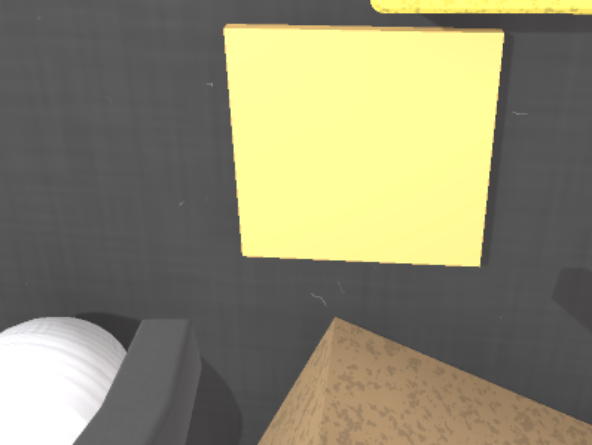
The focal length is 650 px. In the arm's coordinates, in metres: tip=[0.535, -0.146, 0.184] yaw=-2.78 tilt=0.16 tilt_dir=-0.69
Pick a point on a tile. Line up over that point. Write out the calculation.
Tile: at (363, 140)
Spot straight below the gripper: (403, 100)
Error right in the image ~ -0.012 m
Error up in the image ~ -0.016 m
Image right, in the arm's axes = (cos(yaw), sin(yaw)) = (cos(-2.78), sin(-2.78)) = (-0.935, -0.354)
Image up, in the arm's axes = (-sin(yaw), cos(yaw)) = (0.354, -0.935)
Move = error right * image right + error up * image up = -0.012 * (-0.935, -0.354) + (-0.016) * (0.354, -0.935) = (0.006, 0.019) m
Goal = tip + move = (0.535, -0.146) + (0.006, 0.019) = (0.541, -0.127) m
Distance to move = sqrt(0.006**2 + 0.019**2) = 0.01992 m
Already lined up (within 0.02 m)? 0.01992 < 0.02, so yes
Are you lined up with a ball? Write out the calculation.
Ball: at (27, 401)
Spot straight below the gripper: (403, 100)
Error right in the image ~ -0.121 m
Error up in the image ~ -0.090 m
Image right, in the arm's axes = (cos(yaw), sin(yaw)) = (cos(-2.78), sin(-2.78)) = (-0.935, -0.354)
Image up, in the arm's axes = (-sin(yaw), cos(yaw)) = (0.354, -0.935)
Move = error right * image right + error up * image up = -0.121 * (-0.935, -0.354) + (-0.090) * (0.354, -0.935) = (0.081, 0.127) m
Goal = tip + move = (0.535, -0.146) + (0.081, 0.127) = (0.616, -0.019) m
Distance to move = sqrt(0.081**2 + 0.127**2) = 0.151 m
Lined up (within 0.02 m)? 0.151 >= 0.02, so no
